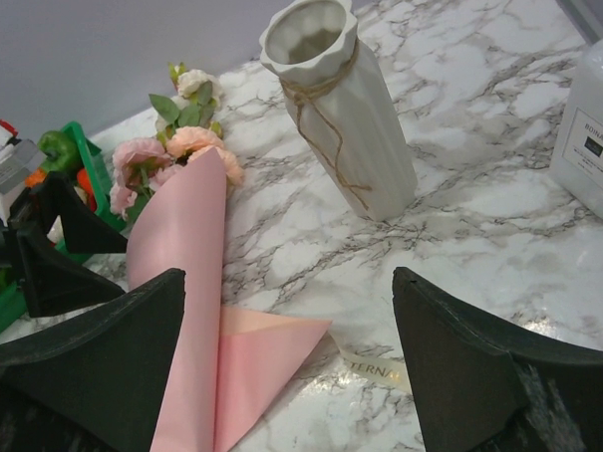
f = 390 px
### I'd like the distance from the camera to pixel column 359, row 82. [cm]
27.5 cm.

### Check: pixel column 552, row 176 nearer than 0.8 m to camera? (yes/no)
Yes.

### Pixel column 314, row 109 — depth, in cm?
27.8 cm.

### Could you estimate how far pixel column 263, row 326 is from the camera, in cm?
45.5 cm.

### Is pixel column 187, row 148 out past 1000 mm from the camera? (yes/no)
No.

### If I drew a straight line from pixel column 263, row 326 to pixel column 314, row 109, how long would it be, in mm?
272 mm.

